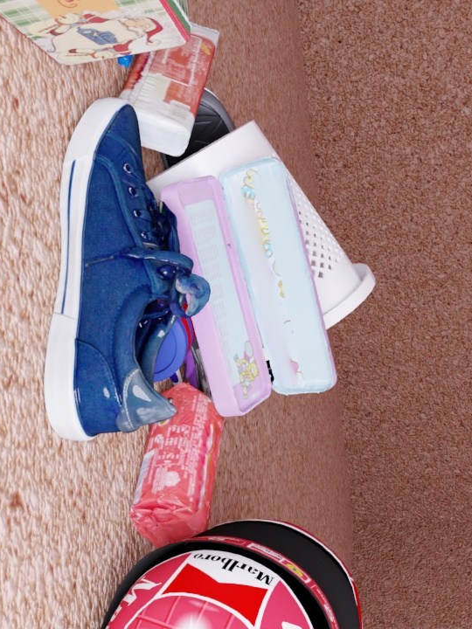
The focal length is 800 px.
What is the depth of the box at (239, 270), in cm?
69.8
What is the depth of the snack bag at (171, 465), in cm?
76.7
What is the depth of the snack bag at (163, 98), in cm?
81.6
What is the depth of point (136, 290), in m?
0.566
